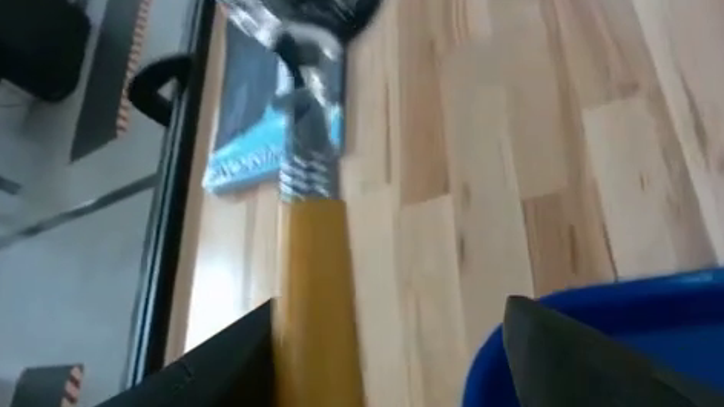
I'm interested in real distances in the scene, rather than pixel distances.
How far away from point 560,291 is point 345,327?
20.4 cm

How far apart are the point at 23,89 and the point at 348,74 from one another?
354.2 cm

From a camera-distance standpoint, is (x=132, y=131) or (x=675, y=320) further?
(x=132, y=131)

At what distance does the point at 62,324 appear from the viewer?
228.7 cm

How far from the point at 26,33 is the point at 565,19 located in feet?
11.673

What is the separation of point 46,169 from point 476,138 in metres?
3.337

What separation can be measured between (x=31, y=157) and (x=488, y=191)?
3650 mm

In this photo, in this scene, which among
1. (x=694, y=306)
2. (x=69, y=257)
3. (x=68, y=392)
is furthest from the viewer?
(x=69, y=257)

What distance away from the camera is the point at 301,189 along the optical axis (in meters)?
0.092

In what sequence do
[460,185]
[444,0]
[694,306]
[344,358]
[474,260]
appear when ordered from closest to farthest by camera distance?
[344,358] → [694,306] → [474,260] → [460,185] → [444,0]

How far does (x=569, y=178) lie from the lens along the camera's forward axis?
299mm

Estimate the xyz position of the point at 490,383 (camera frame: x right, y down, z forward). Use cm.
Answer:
(6.8, 9.6, 25.9)

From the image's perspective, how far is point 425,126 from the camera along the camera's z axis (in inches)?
14.70

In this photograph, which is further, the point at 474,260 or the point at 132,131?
the point at 132,131

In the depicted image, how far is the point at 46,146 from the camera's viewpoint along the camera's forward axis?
10.273 ft

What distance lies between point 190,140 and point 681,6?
17.33 inches

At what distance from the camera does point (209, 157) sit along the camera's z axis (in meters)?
0.510

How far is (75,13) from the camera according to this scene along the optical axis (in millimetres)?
3373

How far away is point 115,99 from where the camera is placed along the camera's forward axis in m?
2.841

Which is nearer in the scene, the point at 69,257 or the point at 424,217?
the point at 424,217

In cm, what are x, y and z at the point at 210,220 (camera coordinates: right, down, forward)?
(-14.3, 1.7, 47.1)

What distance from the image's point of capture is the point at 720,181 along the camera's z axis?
25.5cm

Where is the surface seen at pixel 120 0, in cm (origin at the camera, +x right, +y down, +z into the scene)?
(-158.5, -132.4, 331.4)
